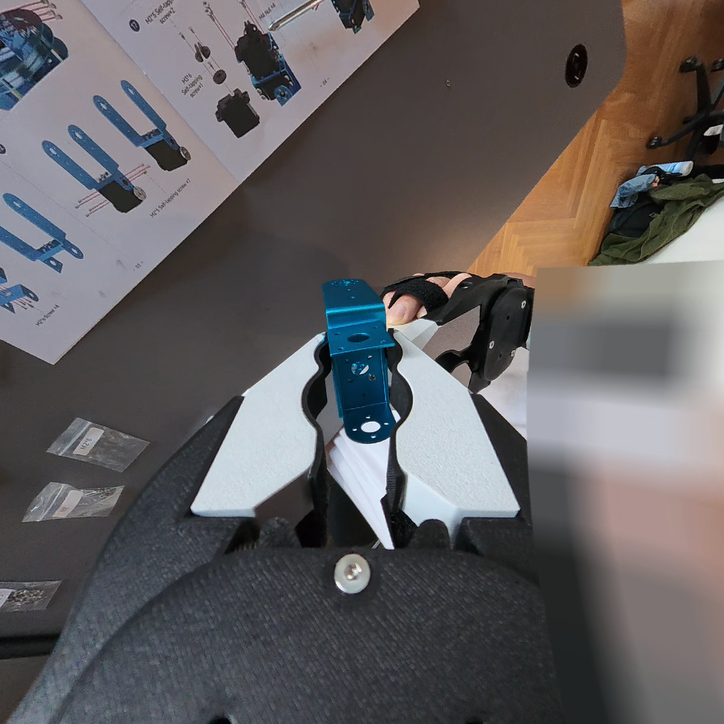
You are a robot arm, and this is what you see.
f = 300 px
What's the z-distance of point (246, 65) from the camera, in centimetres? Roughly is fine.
22 centimetres from the camera.
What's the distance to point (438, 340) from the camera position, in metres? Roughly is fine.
That's 0.18 metres.
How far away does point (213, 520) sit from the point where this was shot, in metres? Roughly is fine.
That's 0.06 metres.
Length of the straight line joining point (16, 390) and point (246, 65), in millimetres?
That's roughly 301 millimetres.
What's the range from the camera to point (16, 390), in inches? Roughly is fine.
Estimated at 9 inches.
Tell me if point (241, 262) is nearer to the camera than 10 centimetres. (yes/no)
No.
